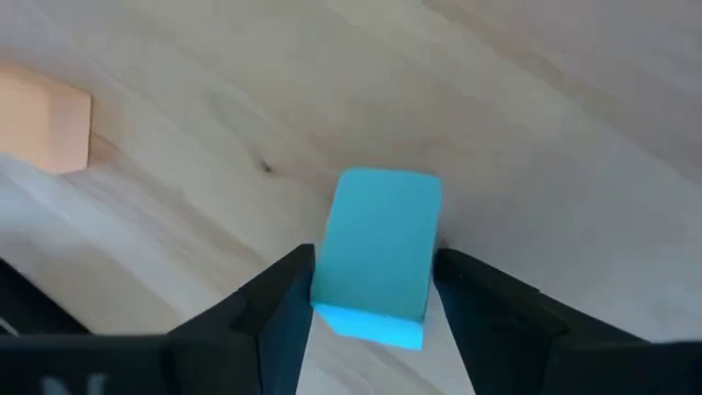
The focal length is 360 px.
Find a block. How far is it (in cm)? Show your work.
Location: (371, 279)
Edges: (322, 248), (431, 263)
Apparent size = √((431 − 322)² + (263 − 248)²) = 110 px
Real size ≈ 2.8 cm
Distance = focal length × real size / apparent size = 360 × 2.8 / 110 = 9.2 cm
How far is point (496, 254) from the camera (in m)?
0.09
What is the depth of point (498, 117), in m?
0.09
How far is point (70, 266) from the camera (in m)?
0.14
